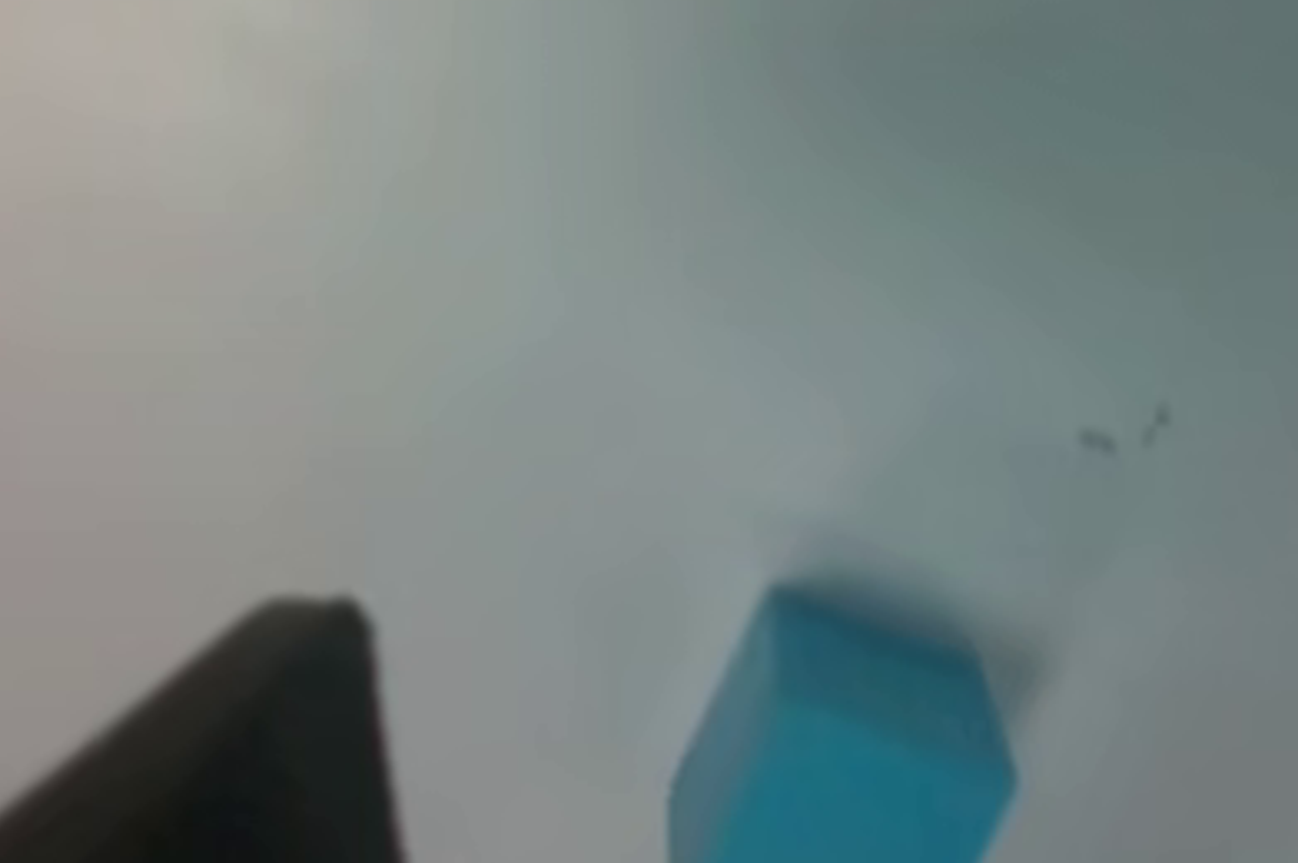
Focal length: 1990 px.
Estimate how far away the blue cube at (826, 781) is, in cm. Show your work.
Actual size: about 5.1 cm
Opposite edges: (702, 723), (984, 855)
Apparent size = sqrt((984 - 702)^2 + (855 - 723)^2) = 311 px
Distance from the camera = focal length * actual size / apparent size = 1990 * 5.1 / 311 = 32.6 cm
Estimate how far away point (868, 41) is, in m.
0.31
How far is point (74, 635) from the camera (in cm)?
31.5
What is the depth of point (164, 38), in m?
0.30
